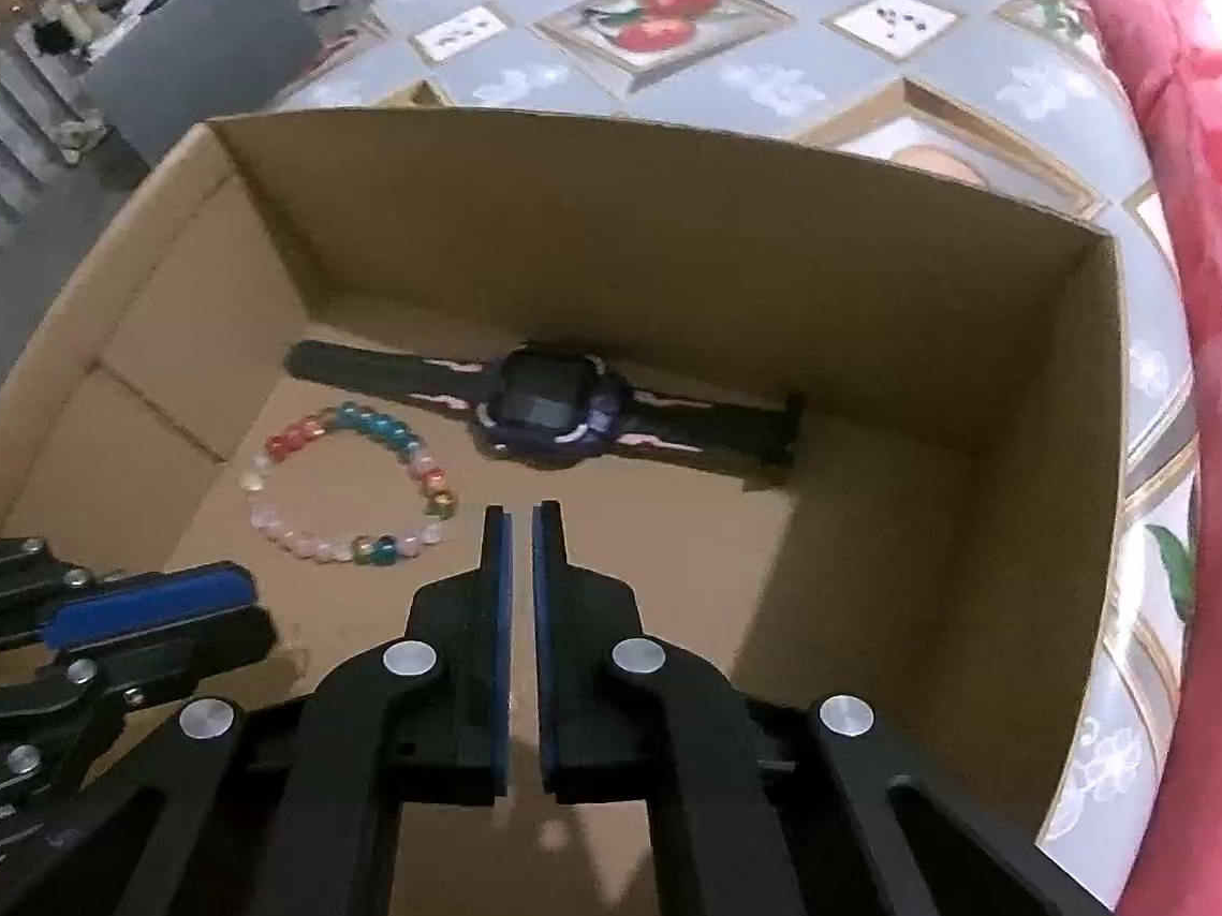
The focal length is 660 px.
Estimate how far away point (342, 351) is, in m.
0.290
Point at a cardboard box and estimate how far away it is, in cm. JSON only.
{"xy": [927, 570], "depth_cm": 16.8}
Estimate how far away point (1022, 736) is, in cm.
7.1
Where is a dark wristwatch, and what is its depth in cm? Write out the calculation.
Position in the image: (540, 400)
Opposite edges: (530, 457), (550, 347)
Span in pixels = sqrt((550 - 530)**2 + (457 - 347)**2) = 112 px
Actual span ~ 4.0 cm
Distance = focal length * actual span / span in pixels = 660 * 4.0 / 112 = 23.6 cm
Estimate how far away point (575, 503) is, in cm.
22.1
